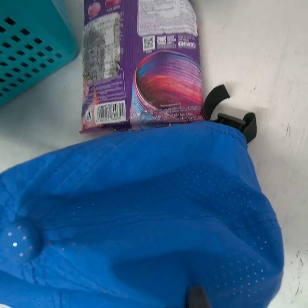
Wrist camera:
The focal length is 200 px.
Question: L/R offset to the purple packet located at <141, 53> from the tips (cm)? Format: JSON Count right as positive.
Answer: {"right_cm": -2.9}

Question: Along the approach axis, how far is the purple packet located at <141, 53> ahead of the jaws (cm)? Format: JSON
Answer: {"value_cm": 15.9}

